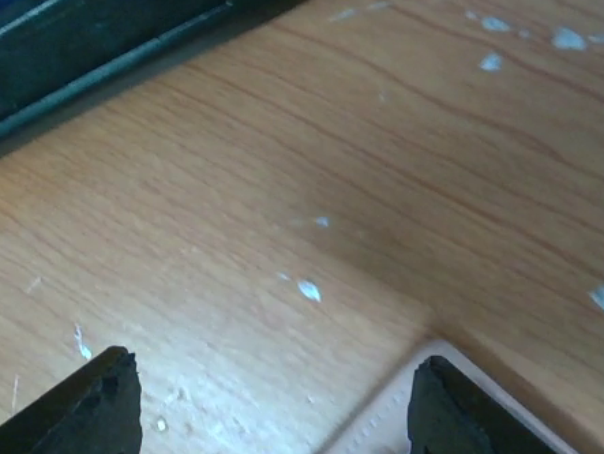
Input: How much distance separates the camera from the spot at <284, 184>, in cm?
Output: 14.0cm.
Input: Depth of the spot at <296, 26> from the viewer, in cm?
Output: 13.6cm.
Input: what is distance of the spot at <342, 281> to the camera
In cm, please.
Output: 13.8cm.
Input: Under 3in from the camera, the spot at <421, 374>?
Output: No.
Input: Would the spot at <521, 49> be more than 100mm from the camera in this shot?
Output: Yes.
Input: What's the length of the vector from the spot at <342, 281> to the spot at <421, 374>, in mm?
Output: 46mm.
